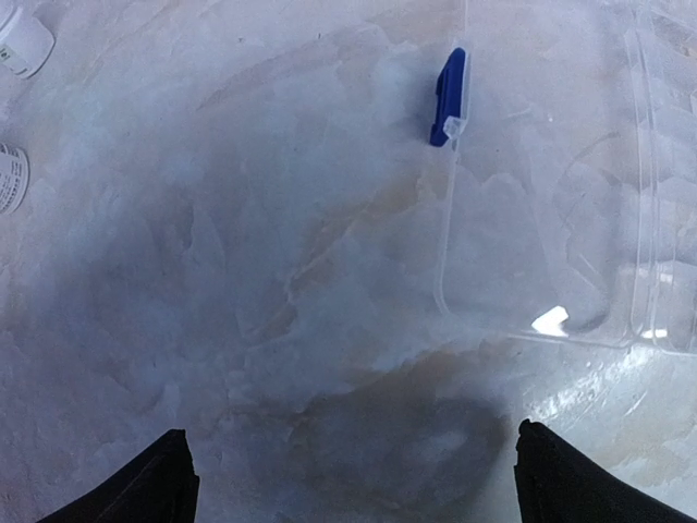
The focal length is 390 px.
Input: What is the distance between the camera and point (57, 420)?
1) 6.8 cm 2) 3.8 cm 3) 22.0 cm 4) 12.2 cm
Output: 4)
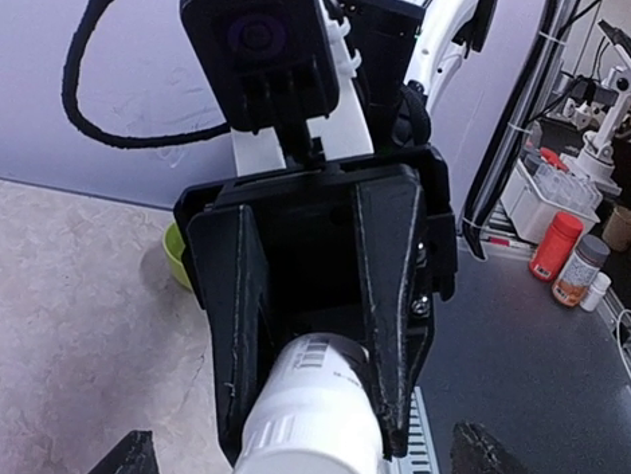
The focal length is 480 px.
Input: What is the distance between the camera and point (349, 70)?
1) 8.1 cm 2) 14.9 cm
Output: 2)
